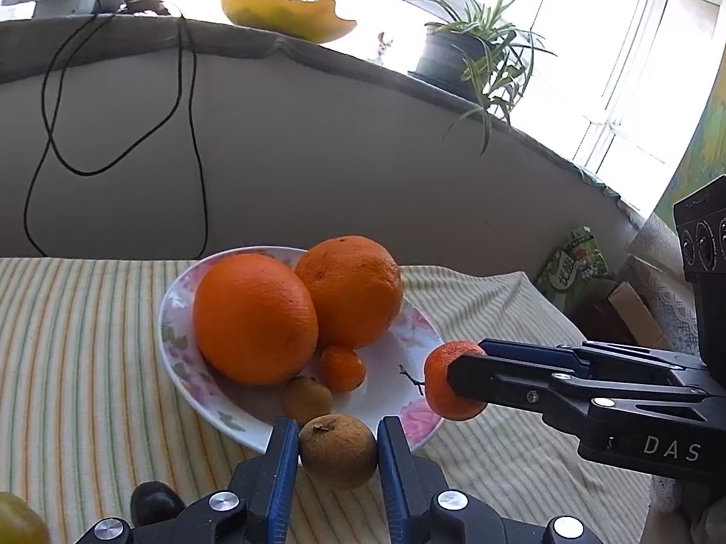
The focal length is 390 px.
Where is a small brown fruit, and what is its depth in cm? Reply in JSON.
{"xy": [336, 445], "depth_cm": 11.4}
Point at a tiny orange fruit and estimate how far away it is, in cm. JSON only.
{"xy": [343, 371], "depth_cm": 21.9}
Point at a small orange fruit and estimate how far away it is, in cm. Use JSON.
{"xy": [350, 276], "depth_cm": 21.9}
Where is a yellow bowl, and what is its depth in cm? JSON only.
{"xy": [308, 20], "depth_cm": 35.4}
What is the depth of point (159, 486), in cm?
13.9
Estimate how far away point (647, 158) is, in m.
1.361
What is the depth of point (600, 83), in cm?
130.3
